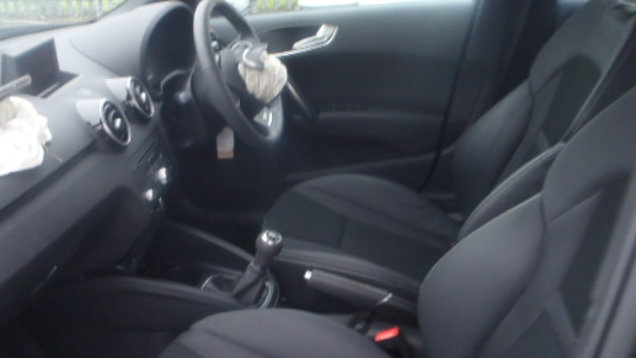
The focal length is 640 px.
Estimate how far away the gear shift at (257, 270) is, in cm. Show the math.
Endpoints: (274, 230), (240, 302)
Real span ≈ 15.7 cm
Span in pixels = √((274 − 240)² + (302 − 230)²) = 80 px
Depth = focal length × real span / span in pixels = 640 × 15.7 / 80 = 125.6 cm
